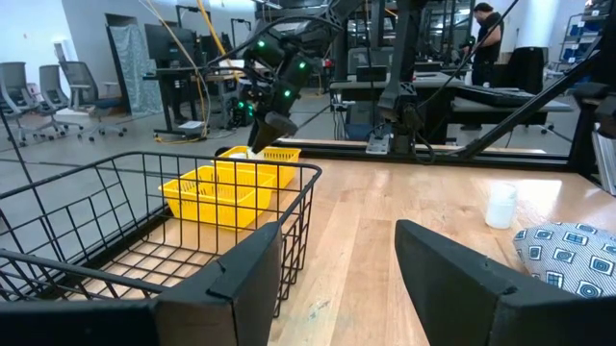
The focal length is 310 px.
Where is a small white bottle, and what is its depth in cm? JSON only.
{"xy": [503, 195], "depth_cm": 44.5}
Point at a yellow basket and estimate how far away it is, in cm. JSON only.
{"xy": [206, 210], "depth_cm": 47.3}
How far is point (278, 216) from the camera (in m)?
0.513
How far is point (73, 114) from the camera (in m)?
4.369
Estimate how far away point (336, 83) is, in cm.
118.3
